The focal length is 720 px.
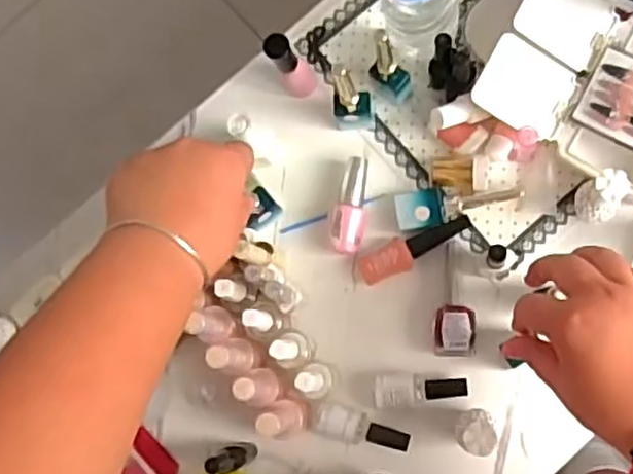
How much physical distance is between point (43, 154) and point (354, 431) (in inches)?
54.08

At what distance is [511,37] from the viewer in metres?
0.564

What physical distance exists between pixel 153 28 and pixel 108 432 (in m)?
1.498

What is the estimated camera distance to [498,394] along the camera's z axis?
0.581 m

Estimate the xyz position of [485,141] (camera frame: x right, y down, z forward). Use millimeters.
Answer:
(145, -82, 607)

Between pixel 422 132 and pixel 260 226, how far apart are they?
0.163 metres

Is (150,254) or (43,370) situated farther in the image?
(150,254)

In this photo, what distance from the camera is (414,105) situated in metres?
0.635

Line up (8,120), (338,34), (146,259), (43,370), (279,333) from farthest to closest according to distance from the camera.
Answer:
(8,120) → (338,34) → (279,333) → (146,259) → (43,370)

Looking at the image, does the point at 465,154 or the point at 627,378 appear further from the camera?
the point at 465,154

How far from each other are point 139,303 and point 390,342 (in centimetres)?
26.4

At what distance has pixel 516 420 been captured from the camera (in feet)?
1.885

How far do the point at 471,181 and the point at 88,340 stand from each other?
34.0 centimetres

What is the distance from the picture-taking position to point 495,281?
23.46 inches

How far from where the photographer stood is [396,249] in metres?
0.600

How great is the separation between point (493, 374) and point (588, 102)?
238mm

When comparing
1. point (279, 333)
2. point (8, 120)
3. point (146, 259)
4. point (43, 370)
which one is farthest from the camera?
point (8, 120)

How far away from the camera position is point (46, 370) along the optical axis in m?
0.369

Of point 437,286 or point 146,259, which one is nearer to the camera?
point 146,259

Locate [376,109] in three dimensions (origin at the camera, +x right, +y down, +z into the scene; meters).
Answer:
(0.055, -0.113, 0.644)

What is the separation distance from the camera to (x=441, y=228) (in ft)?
1.953

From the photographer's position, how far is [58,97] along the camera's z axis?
1.717 metres

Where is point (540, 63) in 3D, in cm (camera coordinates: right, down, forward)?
(18.4, -14.2, 57.3)
